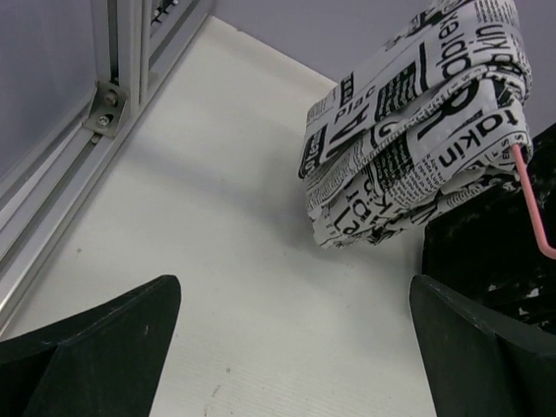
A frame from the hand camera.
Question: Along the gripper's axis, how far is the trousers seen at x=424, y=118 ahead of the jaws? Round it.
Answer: Close to 7in.

